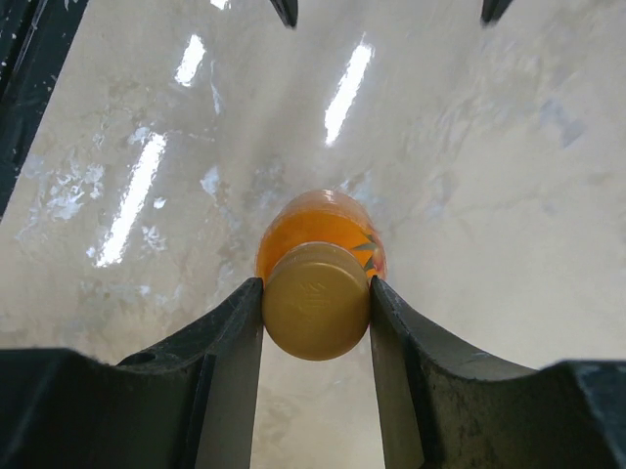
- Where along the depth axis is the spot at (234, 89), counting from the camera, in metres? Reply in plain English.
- The spot at (234, 89) appears at a camera distance of 0.331m.
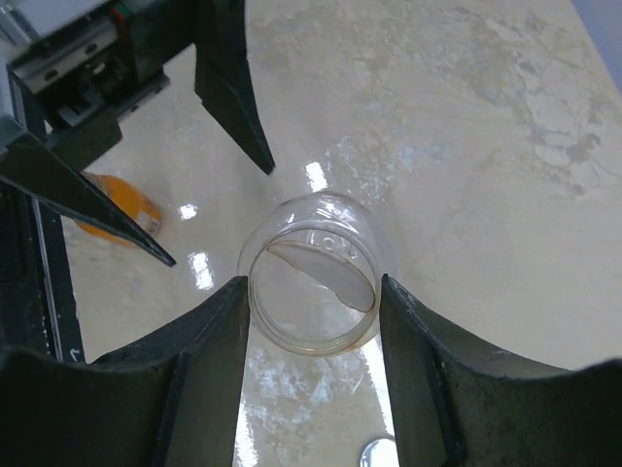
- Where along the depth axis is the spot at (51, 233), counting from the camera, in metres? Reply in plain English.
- The spot at (51, 233) appears at a camera distance of 0.446m.
